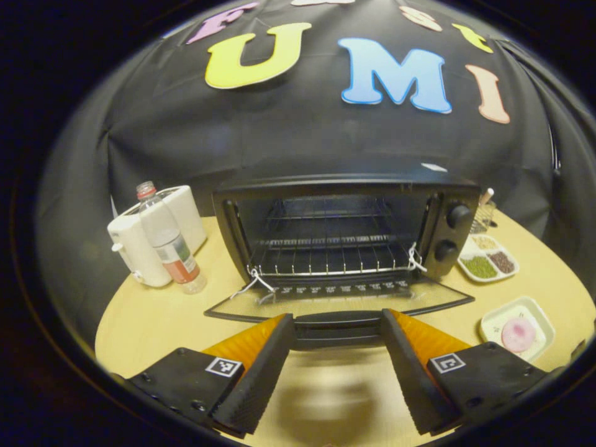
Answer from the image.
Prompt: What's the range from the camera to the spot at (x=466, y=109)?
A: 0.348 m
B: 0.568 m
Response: A

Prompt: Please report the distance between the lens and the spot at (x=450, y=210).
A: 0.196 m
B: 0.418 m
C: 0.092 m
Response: A

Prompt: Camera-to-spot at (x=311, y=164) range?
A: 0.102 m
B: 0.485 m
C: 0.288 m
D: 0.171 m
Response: C

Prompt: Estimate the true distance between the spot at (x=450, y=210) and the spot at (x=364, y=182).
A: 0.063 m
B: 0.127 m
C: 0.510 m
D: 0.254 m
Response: B

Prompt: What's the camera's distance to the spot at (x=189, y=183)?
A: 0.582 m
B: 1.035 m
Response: A

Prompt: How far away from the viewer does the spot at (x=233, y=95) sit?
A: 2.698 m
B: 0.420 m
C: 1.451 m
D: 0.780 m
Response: B

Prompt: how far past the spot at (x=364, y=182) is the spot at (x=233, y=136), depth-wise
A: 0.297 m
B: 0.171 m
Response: A

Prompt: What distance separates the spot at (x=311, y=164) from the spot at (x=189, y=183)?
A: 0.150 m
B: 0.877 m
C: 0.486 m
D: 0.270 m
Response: C

